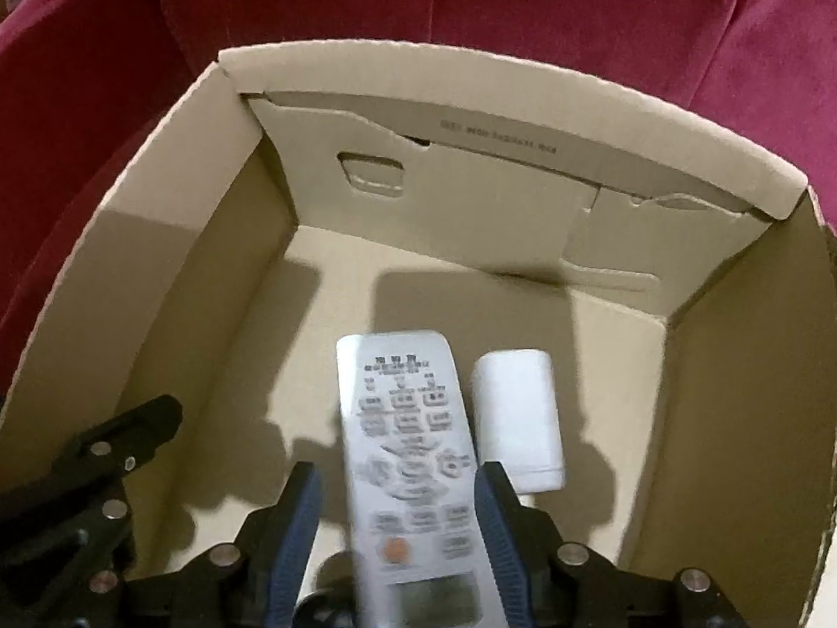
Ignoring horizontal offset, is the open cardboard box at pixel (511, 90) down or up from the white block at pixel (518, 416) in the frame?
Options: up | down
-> up
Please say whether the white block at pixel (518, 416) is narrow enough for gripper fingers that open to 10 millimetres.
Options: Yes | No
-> No
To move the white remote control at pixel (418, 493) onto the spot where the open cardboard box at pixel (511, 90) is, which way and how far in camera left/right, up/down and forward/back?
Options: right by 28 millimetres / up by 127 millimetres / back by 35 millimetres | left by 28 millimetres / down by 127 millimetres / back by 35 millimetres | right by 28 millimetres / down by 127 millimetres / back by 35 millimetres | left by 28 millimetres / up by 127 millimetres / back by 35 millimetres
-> right by 28 millimetres / up by 127 millimetres / back by 35 millimetres
